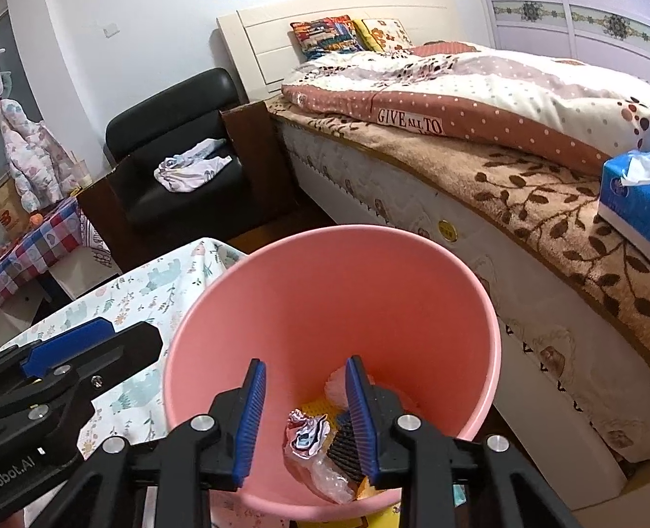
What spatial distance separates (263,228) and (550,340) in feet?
3.99

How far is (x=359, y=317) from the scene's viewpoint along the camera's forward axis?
0.29 meters

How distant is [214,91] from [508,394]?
1.79 meters

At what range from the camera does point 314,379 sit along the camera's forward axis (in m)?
0.35

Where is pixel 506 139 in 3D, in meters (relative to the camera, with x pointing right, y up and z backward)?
(0.252, 0.175, -0.339)

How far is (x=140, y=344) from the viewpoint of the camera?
0.335 ft

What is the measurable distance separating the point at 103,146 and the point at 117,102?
289 millimetres

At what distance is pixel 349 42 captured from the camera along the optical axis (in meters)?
1.42

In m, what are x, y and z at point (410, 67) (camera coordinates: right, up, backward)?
(0.232, 0.524, -0.658)

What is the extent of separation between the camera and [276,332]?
0.28m

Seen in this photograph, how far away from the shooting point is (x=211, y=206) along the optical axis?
118.1 centimetres

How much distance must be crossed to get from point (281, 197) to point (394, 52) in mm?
1056

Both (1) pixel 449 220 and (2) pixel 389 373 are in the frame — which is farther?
(1) pixel 449 220

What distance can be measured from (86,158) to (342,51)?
161.2 centimetres

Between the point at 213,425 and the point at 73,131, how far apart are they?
2.02 meters

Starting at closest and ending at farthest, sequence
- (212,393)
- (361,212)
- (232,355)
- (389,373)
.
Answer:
(212,393), (232,355), (389,373), (361,212)

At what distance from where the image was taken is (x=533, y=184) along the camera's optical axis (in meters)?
0.29

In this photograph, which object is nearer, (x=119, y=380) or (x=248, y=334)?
(x=119, y=380)

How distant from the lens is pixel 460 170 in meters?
0.37

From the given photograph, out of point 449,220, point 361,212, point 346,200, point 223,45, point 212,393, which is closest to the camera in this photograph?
point 212,393

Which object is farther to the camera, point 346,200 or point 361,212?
point 346,200

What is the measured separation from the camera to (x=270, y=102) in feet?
4.19

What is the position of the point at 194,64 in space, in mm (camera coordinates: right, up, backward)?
(-747, 1219, -1405)
